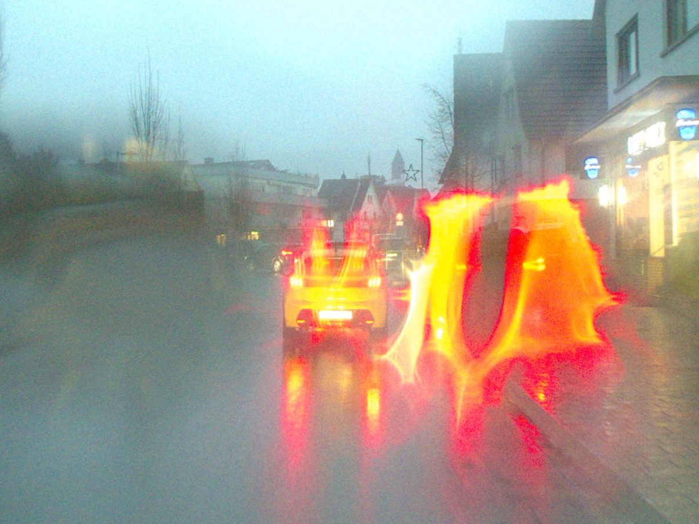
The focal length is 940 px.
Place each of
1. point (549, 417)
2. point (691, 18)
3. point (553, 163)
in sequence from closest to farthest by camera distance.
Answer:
point (549, 417) < point (691, 18) < point (553, 163)

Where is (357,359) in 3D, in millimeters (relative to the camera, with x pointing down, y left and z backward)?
(1446, -126, -14673)

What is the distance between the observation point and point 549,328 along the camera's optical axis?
53.2ft

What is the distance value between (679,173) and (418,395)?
10.5 m

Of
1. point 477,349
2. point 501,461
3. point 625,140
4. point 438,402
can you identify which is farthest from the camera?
point 625,140

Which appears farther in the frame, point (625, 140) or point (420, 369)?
point (625, 140)

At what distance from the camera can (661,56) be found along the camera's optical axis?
60.2 ft

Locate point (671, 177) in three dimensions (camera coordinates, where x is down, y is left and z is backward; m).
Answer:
(-1.62, -6.51, -19.03)

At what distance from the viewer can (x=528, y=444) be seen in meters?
7.34

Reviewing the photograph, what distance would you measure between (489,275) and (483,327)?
3.01ft

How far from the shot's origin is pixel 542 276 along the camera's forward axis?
17122mm

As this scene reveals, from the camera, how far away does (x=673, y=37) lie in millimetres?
17815

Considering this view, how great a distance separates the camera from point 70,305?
1818 centimetres

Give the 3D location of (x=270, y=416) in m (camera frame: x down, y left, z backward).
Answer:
(1.33, 0.71, -8.50)

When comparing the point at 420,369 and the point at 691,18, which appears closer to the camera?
the point at 420,369

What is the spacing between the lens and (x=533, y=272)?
17147 millimetres

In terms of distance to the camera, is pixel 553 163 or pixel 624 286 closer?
pixel 624 286

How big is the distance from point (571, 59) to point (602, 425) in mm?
31567

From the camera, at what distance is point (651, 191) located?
19365 millimetres

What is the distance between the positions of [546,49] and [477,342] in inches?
999

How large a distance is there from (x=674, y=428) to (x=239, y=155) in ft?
188

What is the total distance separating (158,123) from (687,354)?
842 inches

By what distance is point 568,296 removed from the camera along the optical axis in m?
18.6
